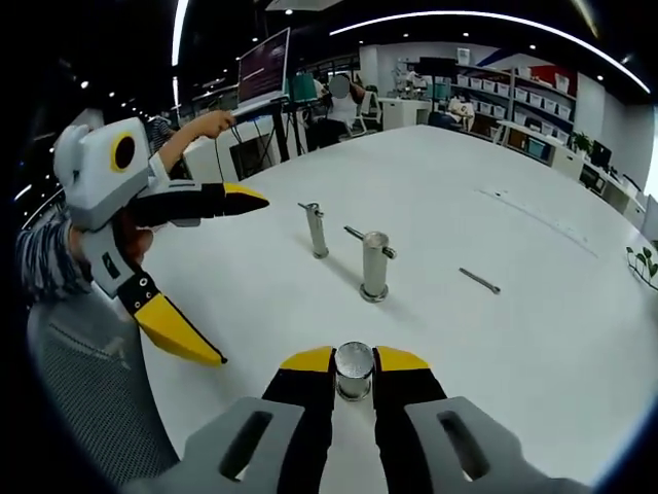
**Question:** In terms of depth, which comes first from the camera: the surface at (322, 242) or the surface at (361, 144)?
A) the surface at (322, 242)
B) the surface at (361, 144)
**Answer:** A

**Question:** In terms of depth, which comes first from the camera: the surface at (346, 210) or the surface at (440, 226)?
A) the surface at (346, 210)
B) the surface at (440, 226)
**Answer:** B

**Question:** In terms of depth, which comes first from the camera: the surface at (418, 78) or the surface at (378, 135)?
A) the surface at (418, 78)
B) the surface at (378, 135)
**Answer:** B

